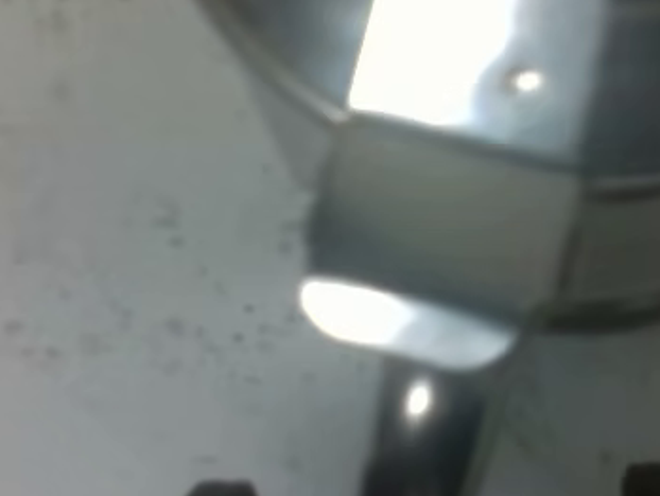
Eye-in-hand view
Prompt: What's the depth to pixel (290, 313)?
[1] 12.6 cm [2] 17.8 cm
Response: [2]

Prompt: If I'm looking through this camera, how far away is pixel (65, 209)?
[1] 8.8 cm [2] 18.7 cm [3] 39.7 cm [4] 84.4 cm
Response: [2]

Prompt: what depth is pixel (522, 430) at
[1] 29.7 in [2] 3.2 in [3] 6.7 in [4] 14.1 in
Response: [3]

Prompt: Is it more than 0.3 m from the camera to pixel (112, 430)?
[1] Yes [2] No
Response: [2]

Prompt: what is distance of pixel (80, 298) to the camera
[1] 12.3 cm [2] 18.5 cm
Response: [2]

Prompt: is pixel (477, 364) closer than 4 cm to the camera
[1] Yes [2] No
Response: [2]

